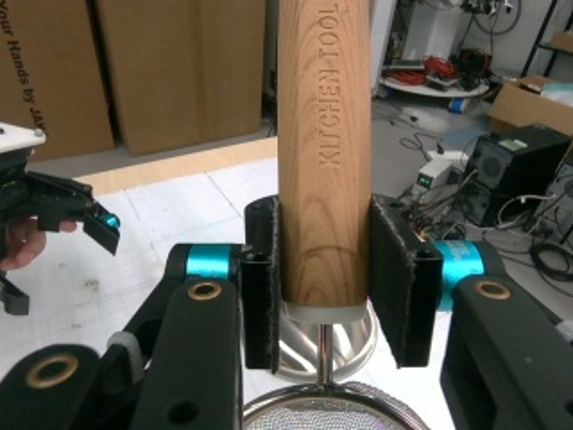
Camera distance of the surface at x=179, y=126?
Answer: ~2.00 meters.
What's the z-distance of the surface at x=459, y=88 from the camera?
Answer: ~2.62 meters.
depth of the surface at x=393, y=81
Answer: ~2.69 meters.
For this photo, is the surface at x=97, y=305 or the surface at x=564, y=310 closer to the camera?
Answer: The surface at x=97, y=305.
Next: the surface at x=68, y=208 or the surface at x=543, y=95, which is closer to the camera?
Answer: The surface at x=68, y=208.
